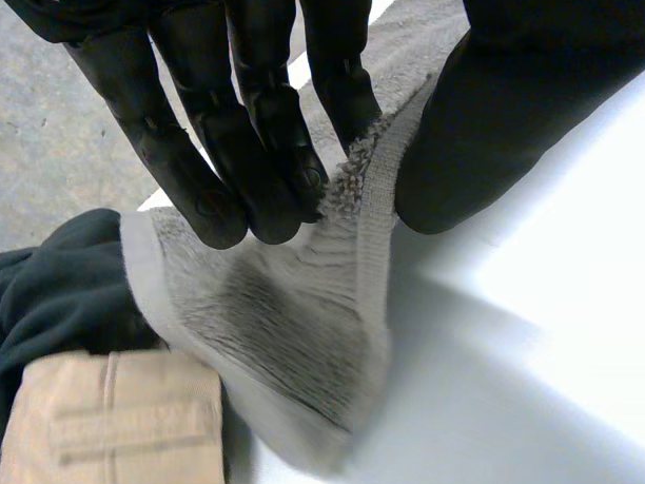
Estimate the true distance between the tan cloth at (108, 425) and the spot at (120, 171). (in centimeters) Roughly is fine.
Around 51 cm
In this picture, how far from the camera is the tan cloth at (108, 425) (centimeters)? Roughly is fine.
Around 13 cm
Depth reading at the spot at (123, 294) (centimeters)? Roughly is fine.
Around 20 cm
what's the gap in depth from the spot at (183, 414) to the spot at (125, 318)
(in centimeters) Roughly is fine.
Around 7 cm
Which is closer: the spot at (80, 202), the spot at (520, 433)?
The spot at (520, 433)
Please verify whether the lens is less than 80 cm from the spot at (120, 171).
Yes
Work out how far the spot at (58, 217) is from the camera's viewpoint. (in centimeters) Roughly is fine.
Around 54 cm
